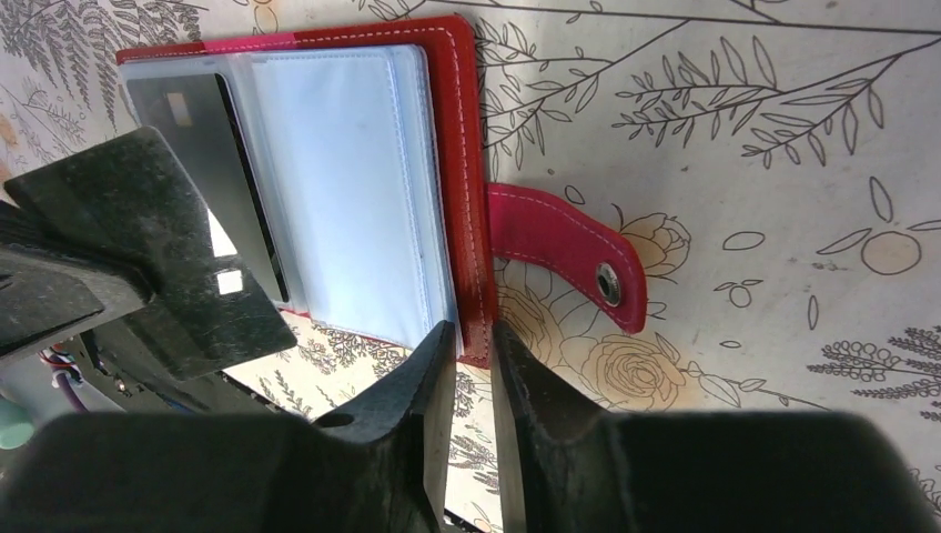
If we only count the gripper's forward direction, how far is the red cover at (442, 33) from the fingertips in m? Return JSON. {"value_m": 0.036}
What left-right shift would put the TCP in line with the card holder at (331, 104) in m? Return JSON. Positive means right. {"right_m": -0.040}
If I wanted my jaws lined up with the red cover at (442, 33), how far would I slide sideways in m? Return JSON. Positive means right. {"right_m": -0.007}
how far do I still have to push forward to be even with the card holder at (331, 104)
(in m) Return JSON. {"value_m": 0.042}
